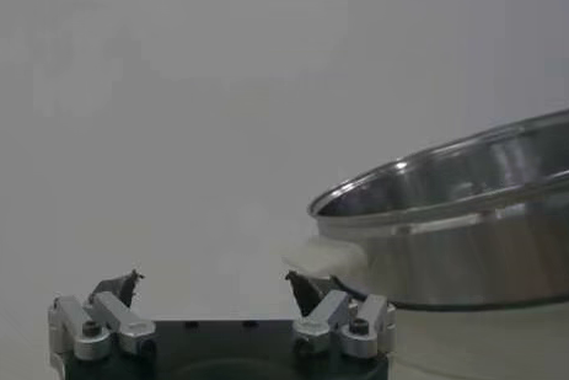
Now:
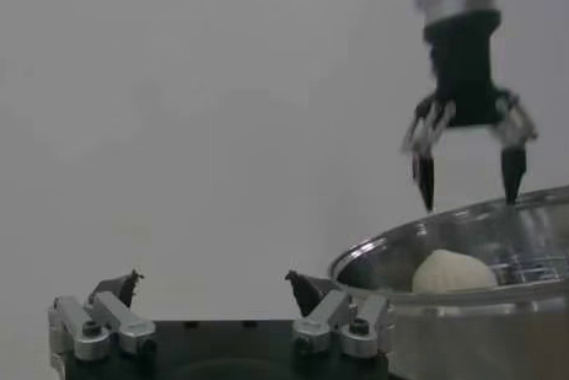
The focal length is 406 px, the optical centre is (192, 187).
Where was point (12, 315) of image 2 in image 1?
[3, 274]
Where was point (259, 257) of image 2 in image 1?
[244, 208]
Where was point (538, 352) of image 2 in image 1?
[501, 257]
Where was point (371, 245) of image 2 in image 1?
[351, 185]
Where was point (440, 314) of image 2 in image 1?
[413, 231]
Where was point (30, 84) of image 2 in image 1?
[4, 40]
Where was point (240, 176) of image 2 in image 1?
[222, 128]
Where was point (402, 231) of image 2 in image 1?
[381, 172]
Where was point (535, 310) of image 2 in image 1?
[498, 218]
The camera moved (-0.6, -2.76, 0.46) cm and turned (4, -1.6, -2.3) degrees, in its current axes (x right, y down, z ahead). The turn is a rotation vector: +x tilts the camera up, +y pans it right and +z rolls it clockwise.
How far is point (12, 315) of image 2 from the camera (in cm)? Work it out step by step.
Same point in image 1: (3, 274)
Lens distortion: small
With the camera's turn undone = (3, 274) rotated by (-4, 1.6, 2.3) degrees = (10, 295)
Disparity in y = 295 - 315 = -20 px
Pixels from centre = 295 - 187 = 108 px
Depth = (focal length * move down - pixels from centre * move ahead) / disparity = (406 * (-2.76) - 108 * 0.46) / (-20) = (-1120.56 - 49.68) / (-20) = -1170.24 / (-20) = 58.5 cm
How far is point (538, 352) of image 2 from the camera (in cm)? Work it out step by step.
Same point in image 1: (501, 257)
Lens distortion: small
With the camera's turn undone = (501, 257) rotated by (-4, 1.6, 2.3) degrees = (521, 302)
Disparity in y = 302 - 352 = -50 px
Pixels from centre = 302 - 187 = 115 px
Depth = (focal length * move down - pixels from centre * move ahead) / disparity = (406 * (-2.76) - 115 * 0.46) / (-50) = (-1120.56 - 52.9) / (-50) = -1173.46 / (-50) = 23.5 cm
